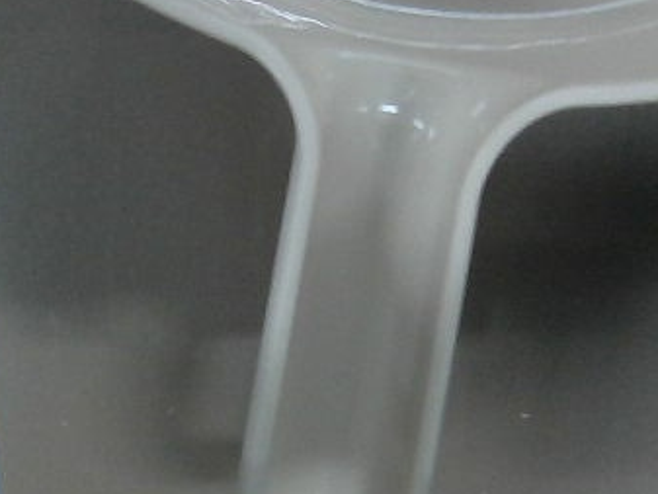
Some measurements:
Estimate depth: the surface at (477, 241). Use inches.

It's 8.6 in away.

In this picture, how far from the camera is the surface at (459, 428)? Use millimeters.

228 mm.

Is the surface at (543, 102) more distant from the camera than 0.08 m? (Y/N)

Y

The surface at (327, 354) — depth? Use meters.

It's roughly 0.168 m from the lens.

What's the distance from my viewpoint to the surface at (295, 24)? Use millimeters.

Maybe 194 mm.

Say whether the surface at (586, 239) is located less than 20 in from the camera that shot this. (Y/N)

Y

